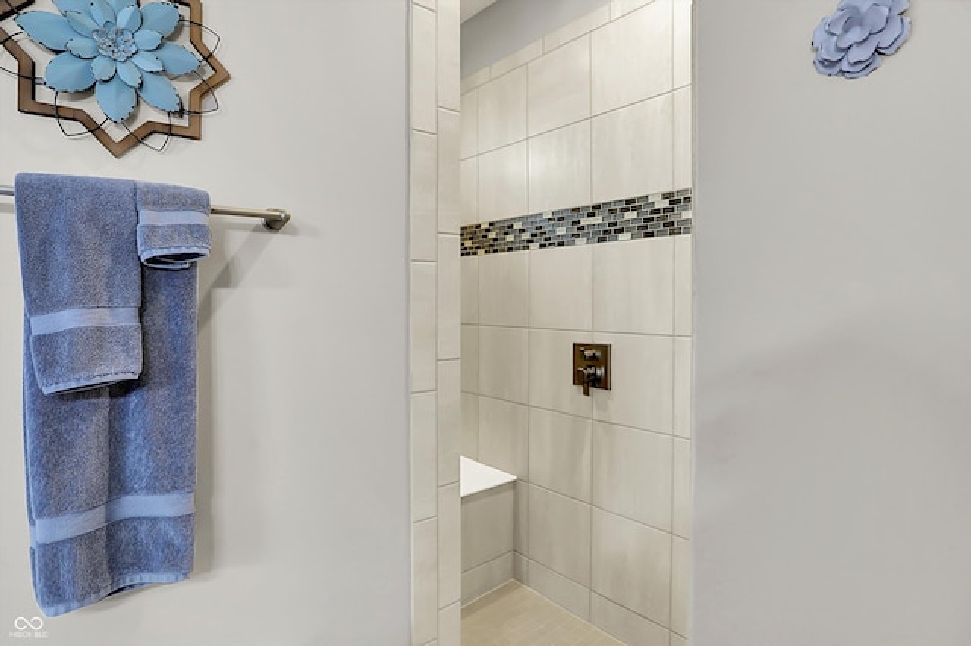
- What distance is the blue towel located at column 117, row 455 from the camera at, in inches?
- I'd say 42 inches.
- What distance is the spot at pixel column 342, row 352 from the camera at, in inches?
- I'd say 53 inches.
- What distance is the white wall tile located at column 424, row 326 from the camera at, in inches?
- I'd say 57 inches.
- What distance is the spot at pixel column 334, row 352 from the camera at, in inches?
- I'd say 53 inches.
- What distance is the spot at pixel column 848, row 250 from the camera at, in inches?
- I'd say 28 inches.
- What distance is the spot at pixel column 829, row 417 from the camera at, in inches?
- I'd say 28 inches.
